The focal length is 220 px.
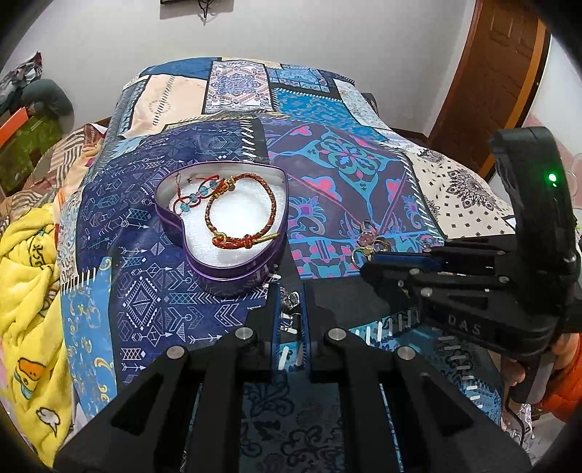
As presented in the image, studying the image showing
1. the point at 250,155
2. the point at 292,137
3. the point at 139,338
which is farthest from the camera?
the point at 292,137

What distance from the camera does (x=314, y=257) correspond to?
0.540 ft

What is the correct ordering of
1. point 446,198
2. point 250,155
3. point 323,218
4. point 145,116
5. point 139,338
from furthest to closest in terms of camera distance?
point 145,116, point 446,198, point 250,155, point 323,218, point 139,338

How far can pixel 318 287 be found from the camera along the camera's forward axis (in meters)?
0.149

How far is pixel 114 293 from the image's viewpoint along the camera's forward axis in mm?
116

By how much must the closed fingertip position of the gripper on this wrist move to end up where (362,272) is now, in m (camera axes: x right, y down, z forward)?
(0.054, -0.006, 0.033)

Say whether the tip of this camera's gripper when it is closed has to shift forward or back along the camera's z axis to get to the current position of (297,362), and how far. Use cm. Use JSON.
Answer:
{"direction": "back", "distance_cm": 2.1}

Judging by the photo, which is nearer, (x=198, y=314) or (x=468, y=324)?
(x=468, y=324)

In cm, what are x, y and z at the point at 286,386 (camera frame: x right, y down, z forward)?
(-0.3, 8.1, 9.9)

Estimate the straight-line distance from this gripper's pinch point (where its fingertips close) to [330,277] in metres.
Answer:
0.038

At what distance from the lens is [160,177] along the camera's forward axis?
16.8cm

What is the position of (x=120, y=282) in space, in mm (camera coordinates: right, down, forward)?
(-122, 34, 122)

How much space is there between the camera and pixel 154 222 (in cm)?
15.2

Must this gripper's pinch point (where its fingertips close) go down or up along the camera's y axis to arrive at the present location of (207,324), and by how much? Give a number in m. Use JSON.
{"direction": "down", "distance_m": 0.018}

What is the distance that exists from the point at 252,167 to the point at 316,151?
88 millimetres

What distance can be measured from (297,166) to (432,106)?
221.8cm

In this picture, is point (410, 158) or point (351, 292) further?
point (410, 158)

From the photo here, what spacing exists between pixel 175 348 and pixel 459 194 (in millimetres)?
349

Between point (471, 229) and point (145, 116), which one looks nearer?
point (471, 229)

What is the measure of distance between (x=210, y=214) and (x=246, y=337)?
9.5 centimetres

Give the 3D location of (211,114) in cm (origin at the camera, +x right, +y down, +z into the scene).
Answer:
(-16.8, -25.0, 39.7)

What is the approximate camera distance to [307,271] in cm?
15.5

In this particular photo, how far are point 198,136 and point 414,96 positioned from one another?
2.023m

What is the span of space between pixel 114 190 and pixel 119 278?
0.095 meters

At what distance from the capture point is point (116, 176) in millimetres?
169

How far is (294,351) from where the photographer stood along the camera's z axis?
114 mm

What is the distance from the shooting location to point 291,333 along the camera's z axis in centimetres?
12.2
